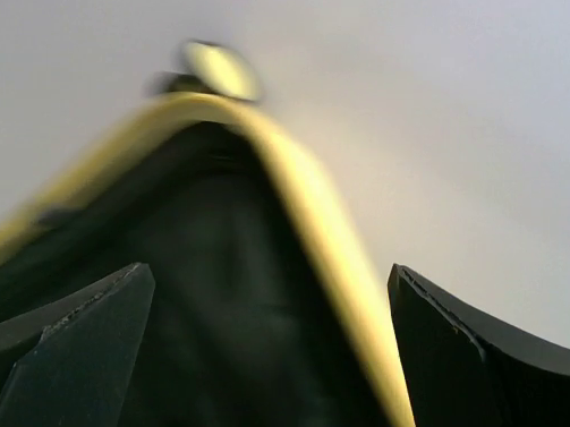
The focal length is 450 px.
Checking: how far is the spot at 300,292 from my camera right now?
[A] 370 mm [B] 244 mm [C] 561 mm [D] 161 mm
B
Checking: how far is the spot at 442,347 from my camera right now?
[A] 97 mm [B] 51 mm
A
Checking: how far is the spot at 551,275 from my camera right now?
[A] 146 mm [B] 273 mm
B
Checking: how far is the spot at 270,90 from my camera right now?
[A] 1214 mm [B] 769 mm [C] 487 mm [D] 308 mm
D
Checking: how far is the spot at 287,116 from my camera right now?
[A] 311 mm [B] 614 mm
A
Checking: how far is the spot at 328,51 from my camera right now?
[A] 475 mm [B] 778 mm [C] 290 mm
C
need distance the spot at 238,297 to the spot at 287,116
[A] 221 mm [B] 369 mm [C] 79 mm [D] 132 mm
D
